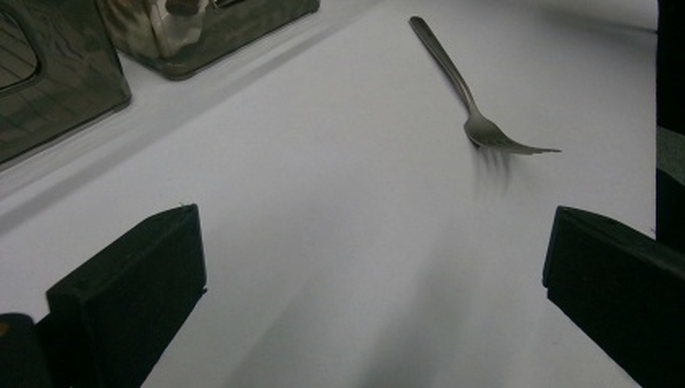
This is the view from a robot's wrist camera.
For the fork at (470, 101) and pixel (91, 18), whose distance to the camera is larger?
fork at (470, 101)
For pixel (596, 175) and pixel (567, 286), whose distance to the camera is larger?
pixel (596, 175)
For pixel (73, 181) and pixel (663, 41), whose distance to the camera is larger?
pixel (663, 41)
For pixel (537, 212) and pixel (46, 262), whose distance to the camera is larger?
pixel (537, 212)
